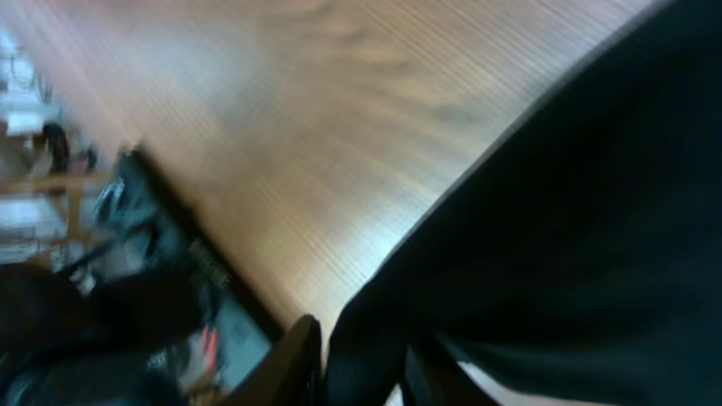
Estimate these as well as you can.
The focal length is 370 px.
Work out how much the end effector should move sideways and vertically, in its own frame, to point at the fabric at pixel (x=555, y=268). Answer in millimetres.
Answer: right by 95; down by 31
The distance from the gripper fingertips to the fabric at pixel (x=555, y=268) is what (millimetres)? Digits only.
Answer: 124
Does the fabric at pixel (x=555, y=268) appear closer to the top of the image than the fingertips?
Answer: yes
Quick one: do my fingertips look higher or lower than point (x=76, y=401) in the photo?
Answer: higher
